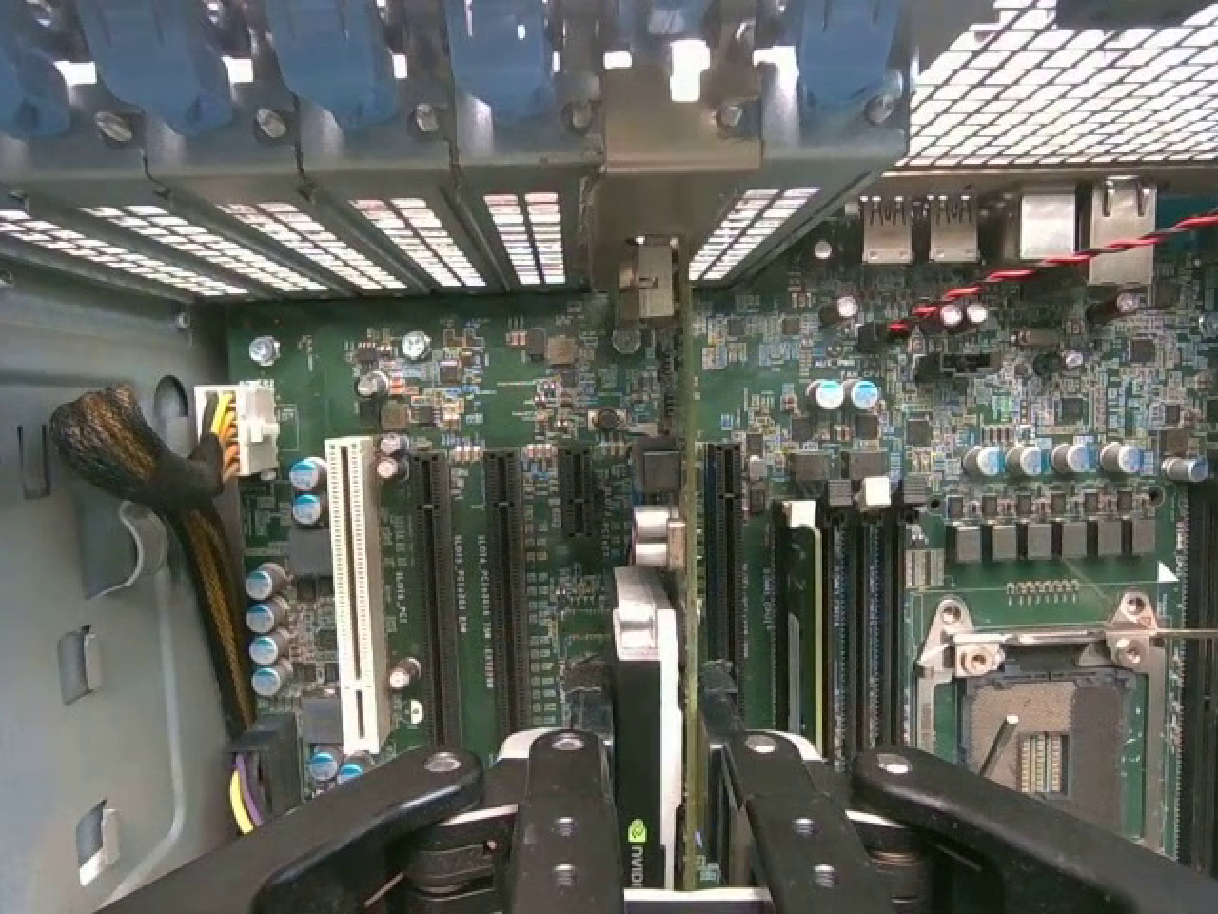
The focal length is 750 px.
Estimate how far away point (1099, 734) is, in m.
0.22
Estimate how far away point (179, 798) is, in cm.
18.7
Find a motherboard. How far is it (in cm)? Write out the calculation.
Location: (944, 496)
Edges: (241, 485), (1194, 548)
Size in the image = sqrt((1194 - 241)**2 + (548 - 485)**2) = 955 px
True size ~ 27.9 cm
Distance = focal length * true size / size in the image = 750 * 27.9 / 955 = 21.9 cm
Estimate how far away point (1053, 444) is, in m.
0.22
